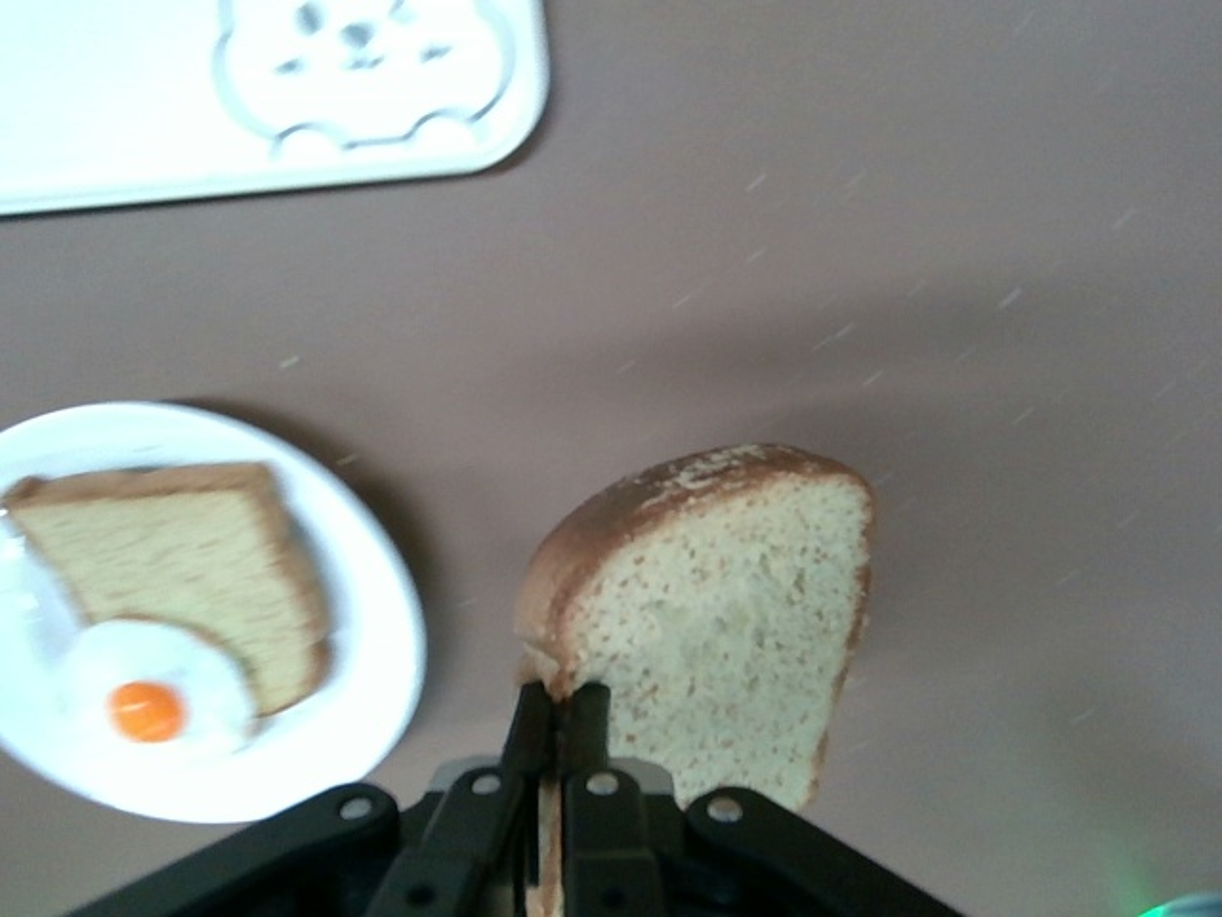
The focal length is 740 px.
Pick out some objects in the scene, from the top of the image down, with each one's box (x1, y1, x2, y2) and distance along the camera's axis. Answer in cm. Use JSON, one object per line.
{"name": "white tray", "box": [0, 0, 548, 214], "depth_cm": 29.2}
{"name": "white plate", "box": [0, 403, 426, 823], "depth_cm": 35.8}
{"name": "fried egg", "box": [61, 619, 256, 766], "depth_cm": 34.9}

